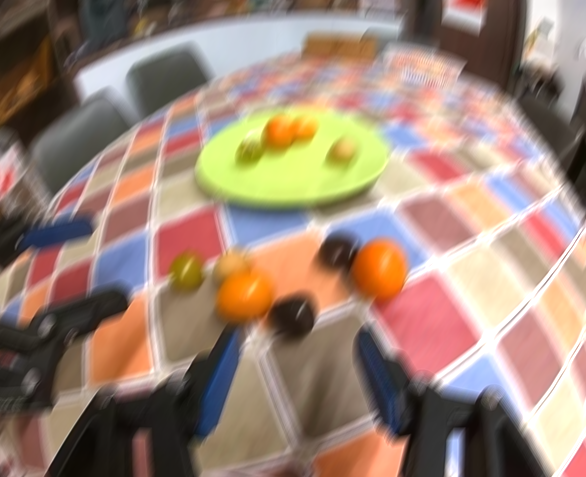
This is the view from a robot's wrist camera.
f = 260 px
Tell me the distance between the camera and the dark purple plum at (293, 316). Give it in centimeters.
15.0
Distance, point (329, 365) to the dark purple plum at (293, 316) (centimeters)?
3.9
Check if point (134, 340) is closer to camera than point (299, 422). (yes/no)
no
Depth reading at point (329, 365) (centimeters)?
14.8
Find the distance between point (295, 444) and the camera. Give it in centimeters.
11.6
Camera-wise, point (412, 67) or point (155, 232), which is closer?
point (155, 232)
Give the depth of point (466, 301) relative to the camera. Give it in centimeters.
16.7
